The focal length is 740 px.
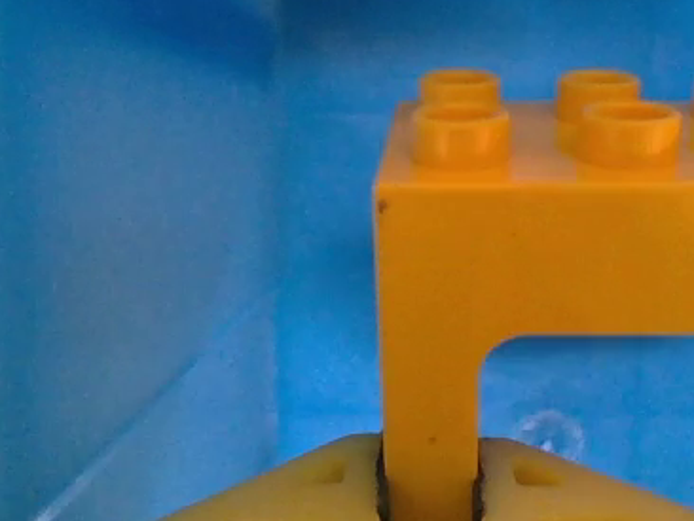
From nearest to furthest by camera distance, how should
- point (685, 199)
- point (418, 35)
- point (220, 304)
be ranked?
point (685, 199) < point (220, 304) < point (418, 35)

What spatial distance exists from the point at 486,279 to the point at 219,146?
7.0 cm

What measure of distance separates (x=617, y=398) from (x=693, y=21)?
0.087 metres

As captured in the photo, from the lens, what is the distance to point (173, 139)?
10.4 centimetres

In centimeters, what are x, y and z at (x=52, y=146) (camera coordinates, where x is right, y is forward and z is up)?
(-2.8, 7.3, 1.1)

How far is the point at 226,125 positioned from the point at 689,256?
3.39 inches

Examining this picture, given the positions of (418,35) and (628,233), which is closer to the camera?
(628,233)

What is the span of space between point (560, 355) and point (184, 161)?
0.100 metres

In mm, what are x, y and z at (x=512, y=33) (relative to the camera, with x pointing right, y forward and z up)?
(36, 157, 50)

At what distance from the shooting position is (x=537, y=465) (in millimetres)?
81

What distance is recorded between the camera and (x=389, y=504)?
7.6 centimetres

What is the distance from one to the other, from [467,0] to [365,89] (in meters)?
0.030

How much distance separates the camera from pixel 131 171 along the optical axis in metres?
0.091

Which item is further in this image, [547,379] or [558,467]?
[547,379]

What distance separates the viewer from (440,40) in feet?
0.519

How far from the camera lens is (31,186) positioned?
0.228ft

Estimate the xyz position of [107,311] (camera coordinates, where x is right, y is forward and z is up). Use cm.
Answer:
(-2.7, 8.7, -0.6)

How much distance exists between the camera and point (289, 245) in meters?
0.168

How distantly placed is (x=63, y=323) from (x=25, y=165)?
1.7cm

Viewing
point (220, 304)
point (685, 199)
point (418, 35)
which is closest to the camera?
point (685, 199)

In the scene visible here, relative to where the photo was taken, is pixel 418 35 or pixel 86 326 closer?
pixel 86 326

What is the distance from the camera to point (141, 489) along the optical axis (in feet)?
0.326

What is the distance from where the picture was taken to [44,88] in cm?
7.0
